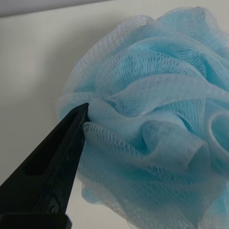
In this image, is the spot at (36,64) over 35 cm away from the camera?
no
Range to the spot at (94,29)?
21 cm
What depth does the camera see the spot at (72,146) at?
10 cm
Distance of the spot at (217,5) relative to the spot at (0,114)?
23 cm
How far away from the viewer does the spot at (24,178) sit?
8 cm
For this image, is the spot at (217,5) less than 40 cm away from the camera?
yes
